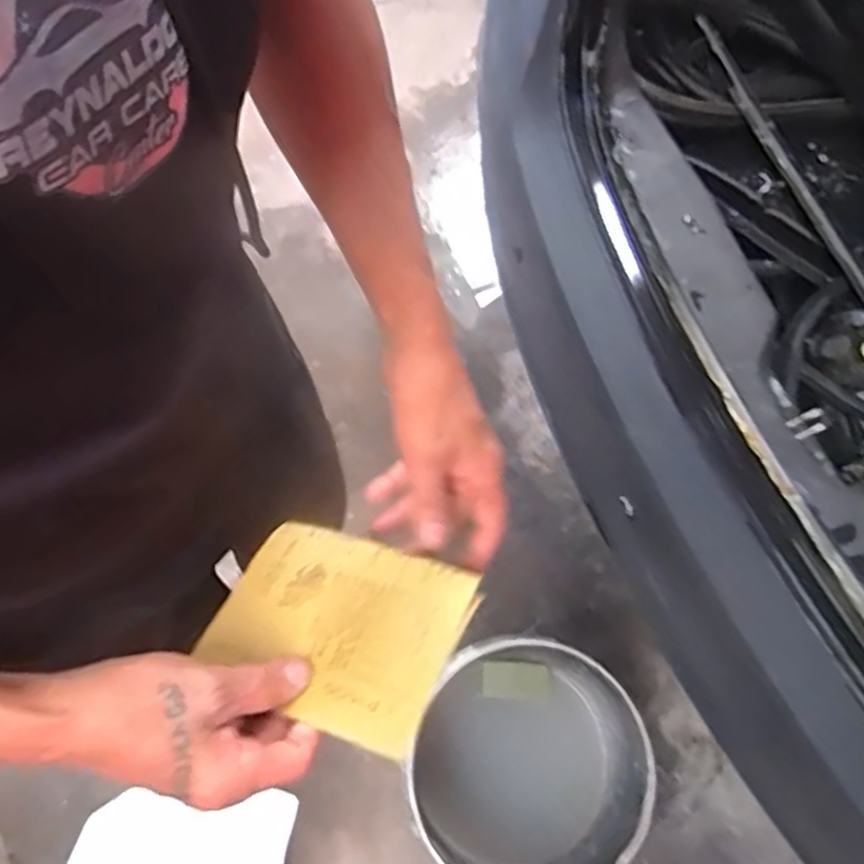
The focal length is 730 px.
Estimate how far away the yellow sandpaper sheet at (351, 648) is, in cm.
42.9
